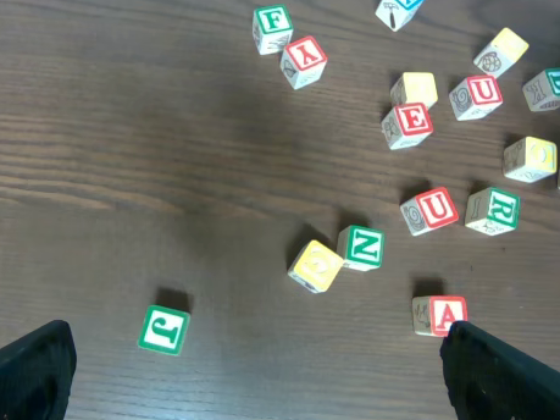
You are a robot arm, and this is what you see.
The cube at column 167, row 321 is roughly 31 mm across.
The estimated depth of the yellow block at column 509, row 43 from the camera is 384 mm.
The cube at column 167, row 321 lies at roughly 287 mm from the camera.
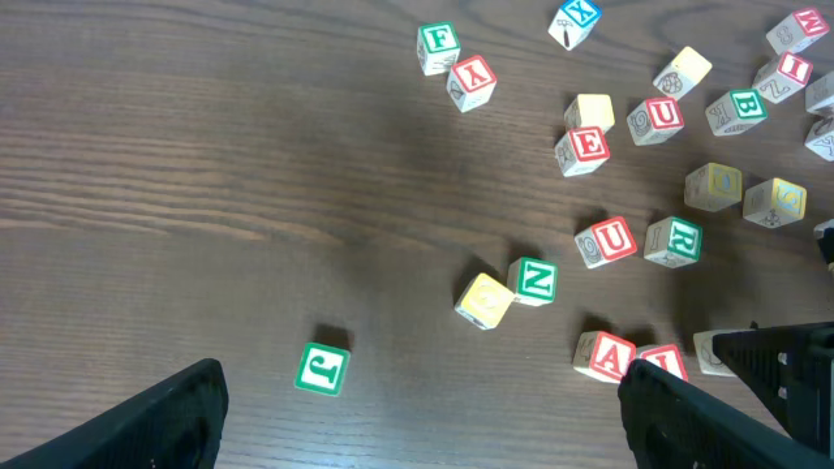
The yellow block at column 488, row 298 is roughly 32 mm across.
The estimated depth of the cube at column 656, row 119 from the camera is 364 mm.
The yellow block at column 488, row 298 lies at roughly 307 mm from the camera.
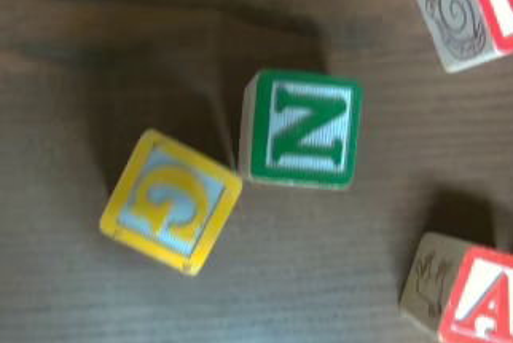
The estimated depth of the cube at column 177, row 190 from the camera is 138 mm.
